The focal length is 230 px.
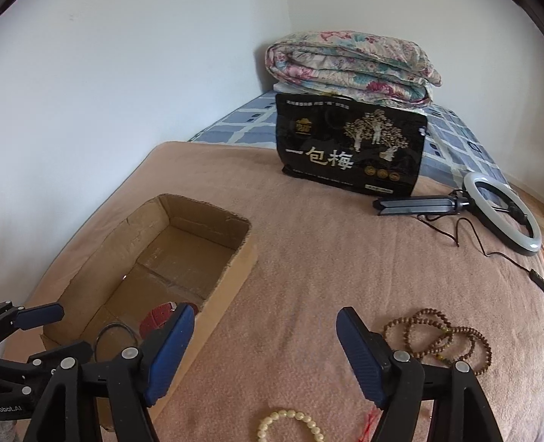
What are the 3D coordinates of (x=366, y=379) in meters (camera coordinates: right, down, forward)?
(0.037, 0.058, 0.068)

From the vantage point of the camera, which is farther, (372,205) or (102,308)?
(372,205)

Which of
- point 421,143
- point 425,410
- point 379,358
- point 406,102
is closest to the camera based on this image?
point 379,358

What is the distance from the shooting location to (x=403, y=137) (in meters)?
0.29

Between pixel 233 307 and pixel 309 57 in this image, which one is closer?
pixel 233 307

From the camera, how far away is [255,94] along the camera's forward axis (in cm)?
93.2

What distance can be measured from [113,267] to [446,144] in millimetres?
901

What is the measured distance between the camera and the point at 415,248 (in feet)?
0.93

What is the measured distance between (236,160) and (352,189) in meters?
0.24

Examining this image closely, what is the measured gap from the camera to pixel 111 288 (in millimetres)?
252

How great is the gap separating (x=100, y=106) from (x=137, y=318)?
442mm

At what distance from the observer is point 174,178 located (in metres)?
0.44

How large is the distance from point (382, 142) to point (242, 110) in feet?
2.08

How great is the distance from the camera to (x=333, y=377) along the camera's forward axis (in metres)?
0.18

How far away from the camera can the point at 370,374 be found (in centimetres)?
6.5

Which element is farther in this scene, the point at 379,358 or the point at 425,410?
the point at 425,410

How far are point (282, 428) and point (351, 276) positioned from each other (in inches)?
7.24

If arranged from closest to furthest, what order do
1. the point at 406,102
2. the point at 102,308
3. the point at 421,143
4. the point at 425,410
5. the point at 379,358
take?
the point at 379,358, the point at 425,410, the point at 102,308, the point at 421,143, the point at 406,102

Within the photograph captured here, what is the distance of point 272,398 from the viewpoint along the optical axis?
0.17 meters

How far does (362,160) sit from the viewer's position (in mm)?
330

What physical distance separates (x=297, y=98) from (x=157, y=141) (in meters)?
0.40

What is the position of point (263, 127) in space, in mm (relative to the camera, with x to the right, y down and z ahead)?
(-21, -270, 634)

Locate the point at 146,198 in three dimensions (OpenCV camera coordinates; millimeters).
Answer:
(-239, -49, 403)
